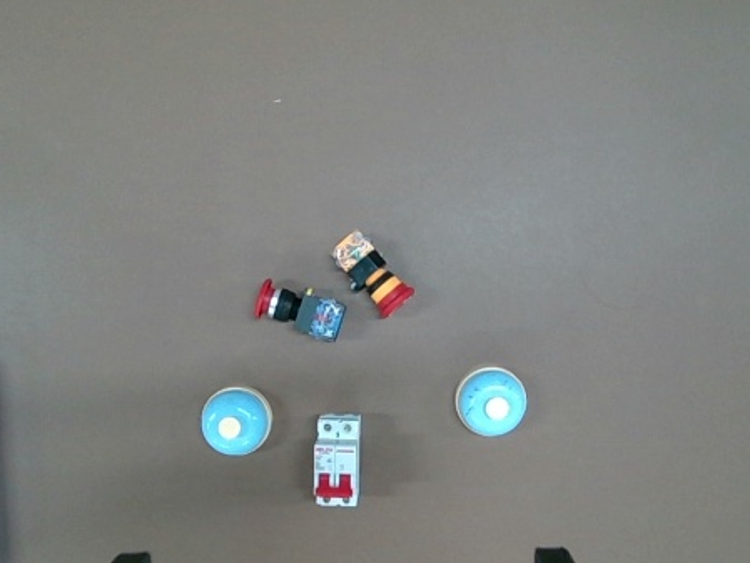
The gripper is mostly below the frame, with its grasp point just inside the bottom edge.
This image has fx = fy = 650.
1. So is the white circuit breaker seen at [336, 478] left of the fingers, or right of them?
Left.
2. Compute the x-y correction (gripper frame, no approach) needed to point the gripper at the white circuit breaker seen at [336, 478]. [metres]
0.03 metres left and 0.11 metres down.
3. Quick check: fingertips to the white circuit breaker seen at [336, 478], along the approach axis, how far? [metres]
0.37 metres.
